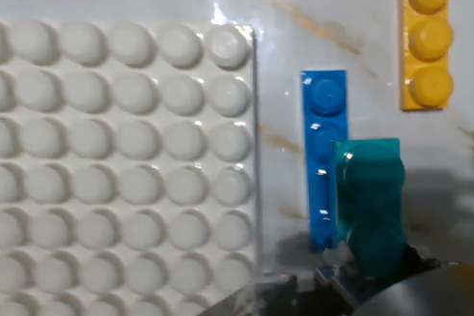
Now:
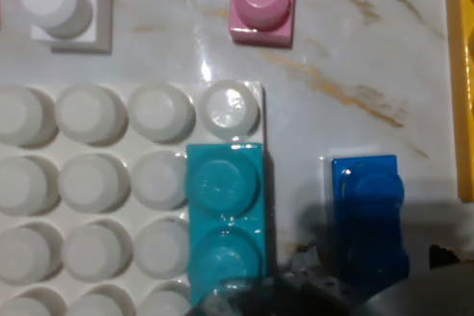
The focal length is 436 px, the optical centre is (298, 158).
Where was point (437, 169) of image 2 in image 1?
[384, 87]
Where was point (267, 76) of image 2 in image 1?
[259, 12]
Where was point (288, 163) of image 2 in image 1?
[274, 79]
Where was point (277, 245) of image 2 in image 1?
[265, 139]
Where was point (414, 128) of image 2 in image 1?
[368, 55]
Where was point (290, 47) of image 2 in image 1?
out of view
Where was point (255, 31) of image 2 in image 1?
out of view
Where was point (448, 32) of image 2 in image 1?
out of view
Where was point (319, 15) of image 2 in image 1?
out of view
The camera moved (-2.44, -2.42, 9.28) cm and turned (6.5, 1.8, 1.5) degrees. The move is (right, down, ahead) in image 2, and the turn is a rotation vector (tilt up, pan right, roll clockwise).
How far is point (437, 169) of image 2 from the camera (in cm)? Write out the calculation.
Same point in image 1: (384, 87)
Lens distortion: small
With the camera's turn undone = (384, 87) rotated by (-6.5, -1.8, -1.5) degrees = (368, 135)
Shift in x = 368 − 437 = -69 px
Pixels from centre = 368 − 298 = 70 px
Depth = (focal length × move right − pixels from centre × move ahead) / shift = (436 × (-2.44) − 70 × 9.28) / (-69) = (-1063.84 − 649.6) / (-69) = -1713.44 / (-69) = 24.8 cm
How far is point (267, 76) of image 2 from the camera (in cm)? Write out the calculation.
Same point in image 1: (259, 12)
Lens distortion: small
With the camera's turn undone = (259, 12) rotated by (-6.5, -1.8, -1.5) degrees = (243, 66)
Shift in x = 243 − 267 = -24 px
Pixels from centre = 243 − 298 = -55 px
Depth = (focal length × move right − pixels from centre × move ahead) / shift = (436 × (-2.44) − (-55) × 9.28) / (-24) = (-1063.84 − (-510.4)) / (-24) = -553.44 / (-24) = 23.1 cm
